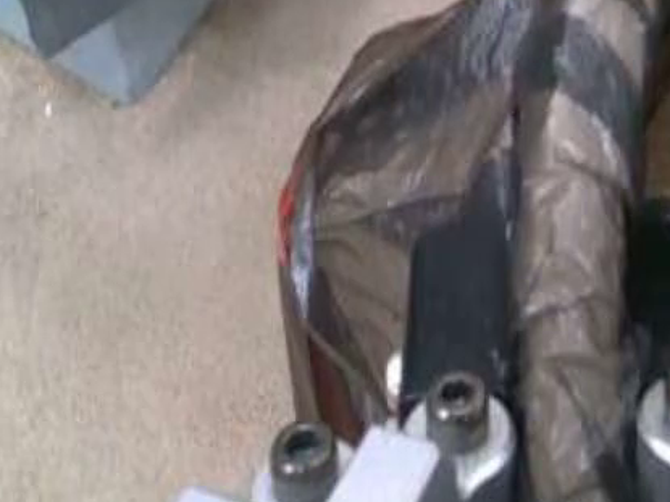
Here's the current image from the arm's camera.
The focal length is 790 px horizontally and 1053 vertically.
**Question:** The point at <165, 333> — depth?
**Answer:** About 46.0 cm

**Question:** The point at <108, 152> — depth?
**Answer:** About 51.5 cm

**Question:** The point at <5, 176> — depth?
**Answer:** About 50.4 cm

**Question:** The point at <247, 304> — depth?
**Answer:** About 46.9 cm

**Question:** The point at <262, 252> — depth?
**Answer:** About 48.4 cm

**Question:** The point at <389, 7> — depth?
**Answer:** About 57.0 cm

